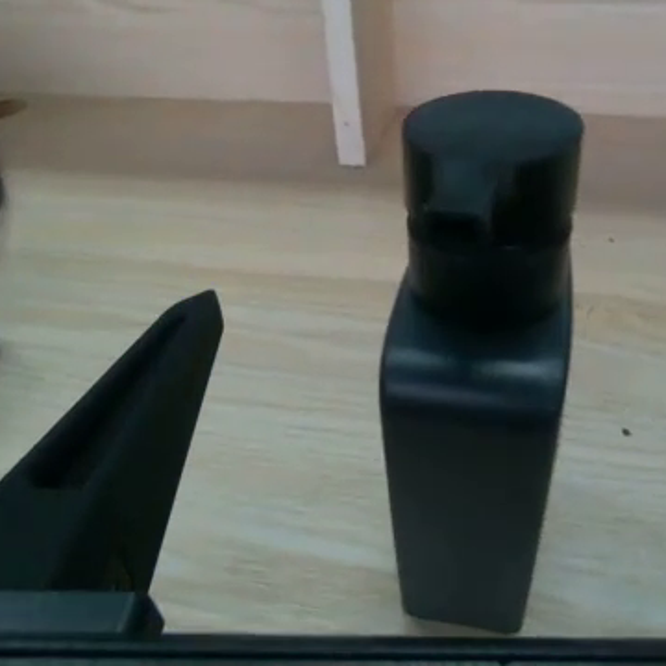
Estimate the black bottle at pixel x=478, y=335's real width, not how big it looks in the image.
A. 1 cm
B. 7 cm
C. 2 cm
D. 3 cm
D
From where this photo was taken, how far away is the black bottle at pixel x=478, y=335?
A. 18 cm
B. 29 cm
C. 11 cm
C
